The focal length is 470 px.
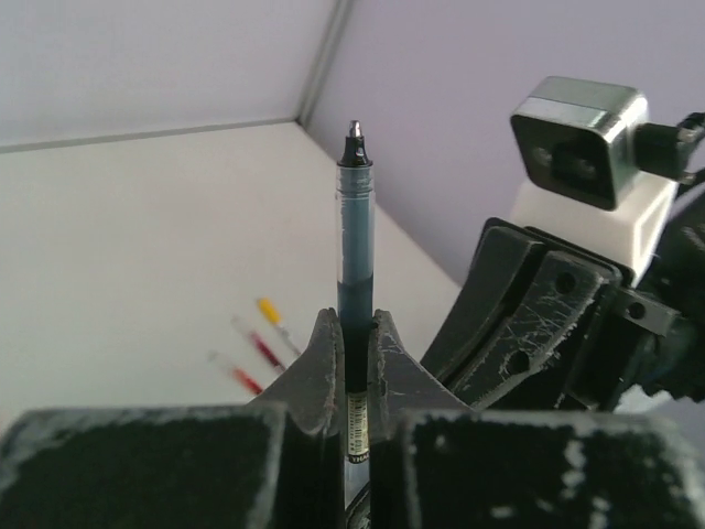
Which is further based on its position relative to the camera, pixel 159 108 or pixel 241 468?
pixel 159 108

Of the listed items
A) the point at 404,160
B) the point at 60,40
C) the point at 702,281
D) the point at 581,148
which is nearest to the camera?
the point at 581,148

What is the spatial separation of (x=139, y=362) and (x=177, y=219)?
0.249 meters

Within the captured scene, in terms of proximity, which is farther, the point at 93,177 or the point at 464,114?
the point at 464,114

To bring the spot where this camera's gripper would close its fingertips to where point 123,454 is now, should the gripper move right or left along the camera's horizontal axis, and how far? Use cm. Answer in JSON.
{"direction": "left", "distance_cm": 1.8}

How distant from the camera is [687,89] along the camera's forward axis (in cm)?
60.0

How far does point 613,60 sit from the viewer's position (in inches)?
25.49

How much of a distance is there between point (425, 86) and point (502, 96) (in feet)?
0.504

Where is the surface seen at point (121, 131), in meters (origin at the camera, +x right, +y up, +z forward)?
(-0.389, 0.224, 0.806)

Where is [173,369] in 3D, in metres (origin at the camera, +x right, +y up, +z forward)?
(-0.207, -0.122, 0.552)

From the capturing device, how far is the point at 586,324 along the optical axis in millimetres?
166

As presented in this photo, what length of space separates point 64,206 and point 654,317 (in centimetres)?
70.8

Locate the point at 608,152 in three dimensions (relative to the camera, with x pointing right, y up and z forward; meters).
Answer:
(0.086, 0.038, 0.156)

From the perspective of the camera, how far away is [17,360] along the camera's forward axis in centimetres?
49.4

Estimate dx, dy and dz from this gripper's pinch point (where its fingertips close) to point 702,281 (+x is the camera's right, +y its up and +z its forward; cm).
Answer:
(15.3, 1.1, 5.5)

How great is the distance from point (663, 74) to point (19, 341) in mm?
845

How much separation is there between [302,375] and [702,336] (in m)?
0.240

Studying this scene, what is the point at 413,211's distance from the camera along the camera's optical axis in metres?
0.958

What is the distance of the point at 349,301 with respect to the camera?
0.128 m

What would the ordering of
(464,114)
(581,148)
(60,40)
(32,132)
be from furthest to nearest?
(464,114) → (32,132) → (60,40) → (581,148)

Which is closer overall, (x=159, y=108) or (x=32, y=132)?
(x=32, y=132)

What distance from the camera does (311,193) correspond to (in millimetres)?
894

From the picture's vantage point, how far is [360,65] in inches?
37.22

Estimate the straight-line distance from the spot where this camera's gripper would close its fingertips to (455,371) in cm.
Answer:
5.0

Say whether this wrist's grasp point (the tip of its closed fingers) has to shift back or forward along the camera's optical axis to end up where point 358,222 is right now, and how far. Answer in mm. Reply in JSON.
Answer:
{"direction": "back", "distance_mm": 29}

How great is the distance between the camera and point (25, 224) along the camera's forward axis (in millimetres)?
612

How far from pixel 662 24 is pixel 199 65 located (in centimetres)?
70.2
